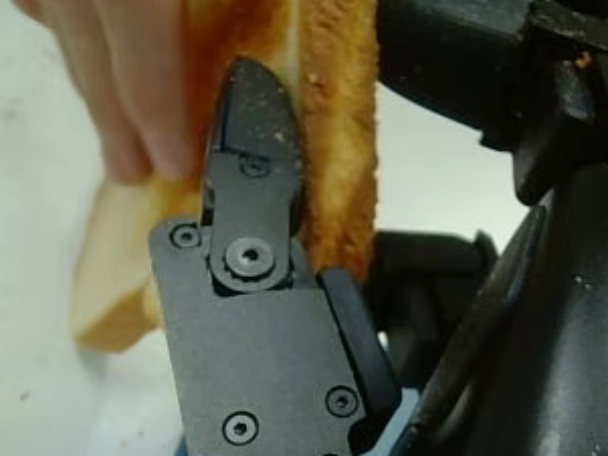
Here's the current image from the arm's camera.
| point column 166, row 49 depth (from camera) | 4.6 in. |
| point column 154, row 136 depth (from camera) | 5.1 in. |
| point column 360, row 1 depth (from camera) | 4.1 in. |
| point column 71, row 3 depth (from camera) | 4.9 in. |
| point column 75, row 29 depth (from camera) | 5.0 in. |
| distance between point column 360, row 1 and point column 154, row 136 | 2.0 in. |
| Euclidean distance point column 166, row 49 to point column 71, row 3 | 0.8 in. |
